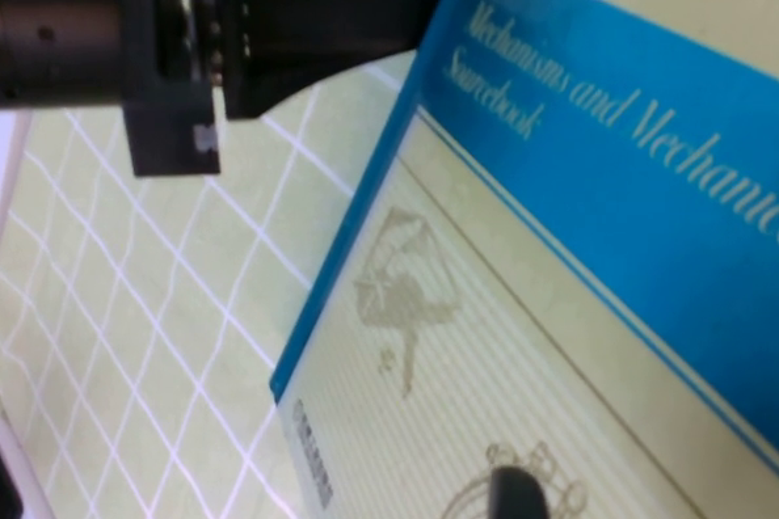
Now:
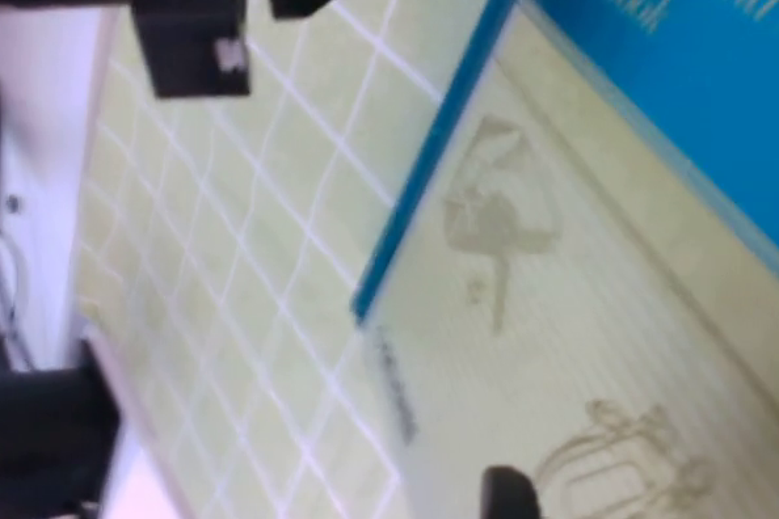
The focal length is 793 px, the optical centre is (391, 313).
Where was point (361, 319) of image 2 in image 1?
[280, 394]
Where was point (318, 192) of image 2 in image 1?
[236, 276]
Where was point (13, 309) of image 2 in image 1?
out of view
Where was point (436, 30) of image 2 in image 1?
[348, 135]
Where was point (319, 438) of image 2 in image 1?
[233, 513]
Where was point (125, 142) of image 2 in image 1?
[39, 231]
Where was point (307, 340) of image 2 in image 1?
[223, 417]
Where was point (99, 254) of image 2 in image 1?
[4, 342]
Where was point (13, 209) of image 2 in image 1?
out of view
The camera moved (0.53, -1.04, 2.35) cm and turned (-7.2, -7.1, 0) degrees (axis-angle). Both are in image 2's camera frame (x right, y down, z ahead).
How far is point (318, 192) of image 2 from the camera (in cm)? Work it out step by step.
In image 1: (236, 276)
Lens distortion: small
Without the rotation = (236, 276) rotated by (7.2, 7.1, 0) degrees = (335, 176)
Disparity in x = 335 - 318 = 17 px
Pixels from centre = 335 - 391 = -56 px
Depth = (focal length * move right - pixels from centre * move ahead) / disparity = (793 * 0.53 - (-56) * 2.35) / 17 = (420.29 - (-131.6)) / 17 = 551.89 / 17 = 32.5 cm
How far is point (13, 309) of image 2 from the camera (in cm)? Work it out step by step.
In image 1: out of view, so can't triangulate
Estimated depth: about 74.1 cm
